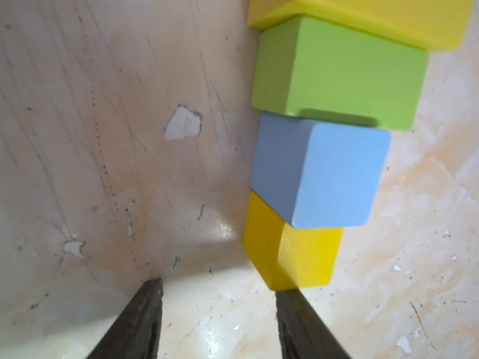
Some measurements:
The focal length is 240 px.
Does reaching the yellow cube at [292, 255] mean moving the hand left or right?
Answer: Right.
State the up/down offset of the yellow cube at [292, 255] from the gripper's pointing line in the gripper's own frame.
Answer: 2.4 cm up.
